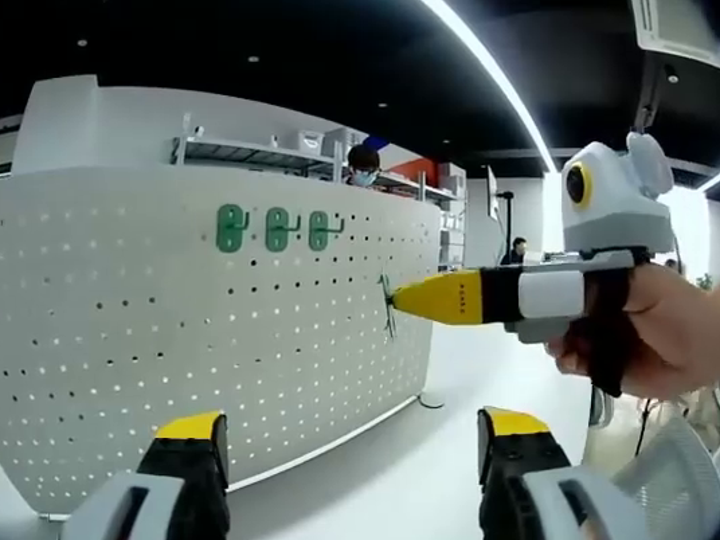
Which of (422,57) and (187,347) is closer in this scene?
(187,347)

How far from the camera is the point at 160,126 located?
1.893 meters

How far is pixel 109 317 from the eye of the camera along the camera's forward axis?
6.57 inches

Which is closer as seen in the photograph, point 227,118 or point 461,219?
point 227,118

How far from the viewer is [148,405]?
0.191 m

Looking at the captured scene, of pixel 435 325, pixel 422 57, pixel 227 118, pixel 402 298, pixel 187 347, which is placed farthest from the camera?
pixel 227 118

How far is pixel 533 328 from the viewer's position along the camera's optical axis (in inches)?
4.86

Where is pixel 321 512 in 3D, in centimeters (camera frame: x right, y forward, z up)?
(-4.3, 24.3, -28.6)

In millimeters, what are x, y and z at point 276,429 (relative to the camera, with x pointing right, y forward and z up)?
(-102, 299, -195)

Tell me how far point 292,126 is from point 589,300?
336.5cm

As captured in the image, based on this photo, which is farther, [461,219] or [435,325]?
[461,219]

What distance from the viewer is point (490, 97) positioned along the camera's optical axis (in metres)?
2.751

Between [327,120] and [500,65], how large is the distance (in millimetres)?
2195

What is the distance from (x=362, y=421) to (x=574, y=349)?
1.186 feet

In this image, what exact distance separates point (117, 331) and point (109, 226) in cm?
8.9

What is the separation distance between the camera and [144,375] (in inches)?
7.48

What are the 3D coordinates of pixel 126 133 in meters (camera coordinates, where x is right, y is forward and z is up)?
(-2.050, 1.667, 1.255)

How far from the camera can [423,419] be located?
0.450m

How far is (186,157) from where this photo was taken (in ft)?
6.726

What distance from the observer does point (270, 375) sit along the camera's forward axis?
0.289m

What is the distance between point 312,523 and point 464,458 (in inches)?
9.46

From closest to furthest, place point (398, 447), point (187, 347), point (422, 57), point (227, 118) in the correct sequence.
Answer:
point (187, 347) → point (398, 447) → point (422, 57) → point (227, 118)

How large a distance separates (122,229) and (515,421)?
0.283 m
